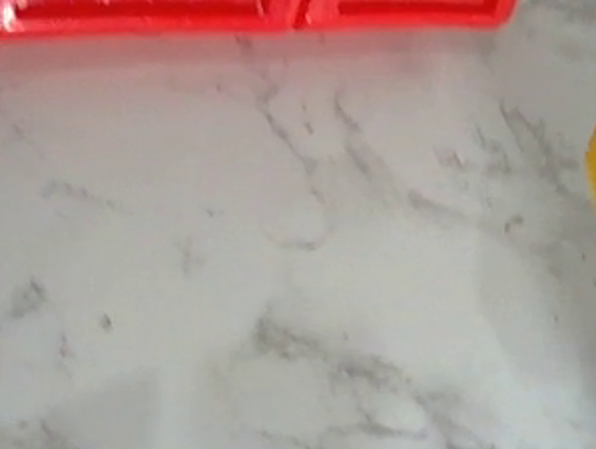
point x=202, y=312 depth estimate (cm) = 28.3
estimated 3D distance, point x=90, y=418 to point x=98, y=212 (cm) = 6.7
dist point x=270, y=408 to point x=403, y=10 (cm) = 16.8
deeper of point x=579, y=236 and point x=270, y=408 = point x=579, y=236
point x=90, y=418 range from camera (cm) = 25.5
